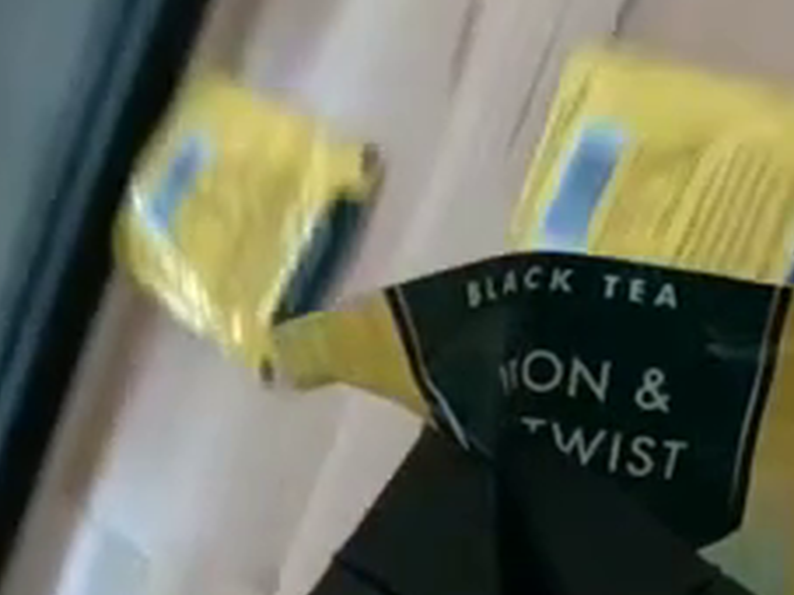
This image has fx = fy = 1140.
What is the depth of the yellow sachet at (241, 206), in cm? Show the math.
Actual size ≈ 6.6 cm
Edges: (183, 324), (291, 108)
Apparent size = √((291 − 183)² + (324 − 108)²) = 241 px
Depth = focal length × actual size ÷ apparent size = 1140 × 6.6 ÷ 241 = 31.2 cm
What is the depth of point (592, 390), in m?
0.098
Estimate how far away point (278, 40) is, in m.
0.316
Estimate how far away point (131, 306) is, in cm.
33.1
